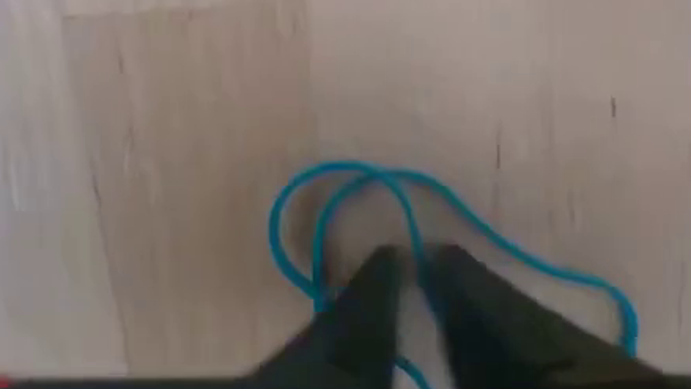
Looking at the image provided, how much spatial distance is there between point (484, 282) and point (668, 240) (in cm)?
3.1

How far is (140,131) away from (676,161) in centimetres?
8.6

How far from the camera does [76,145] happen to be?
0.275 feet

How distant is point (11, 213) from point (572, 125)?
0.09m

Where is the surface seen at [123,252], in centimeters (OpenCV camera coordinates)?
(-3.7, 1.0, 8.6)

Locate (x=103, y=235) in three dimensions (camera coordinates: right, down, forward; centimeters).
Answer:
(-4.0, 0.7, 8.6)

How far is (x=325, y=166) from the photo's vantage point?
0.263ft

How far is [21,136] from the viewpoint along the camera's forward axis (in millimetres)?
83

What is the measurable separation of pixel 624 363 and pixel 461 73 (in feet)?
0.15

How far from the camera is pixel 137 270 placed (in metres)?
0.09

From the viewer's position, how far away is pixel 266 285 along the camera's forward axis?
0.09 metres

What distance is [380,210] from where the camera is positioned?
0.08m

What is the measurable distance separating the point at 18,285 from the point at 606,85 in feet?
0.33

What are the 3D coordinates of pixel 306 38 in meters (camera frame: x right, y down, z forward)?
(-0.006, -0.023, 0.075)

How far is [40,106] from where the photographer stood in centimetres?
8.2

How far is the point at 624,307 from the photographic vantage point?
8.6cm

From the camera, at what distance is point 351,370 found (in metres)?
0.06

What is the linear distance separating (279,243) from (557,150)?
47mm
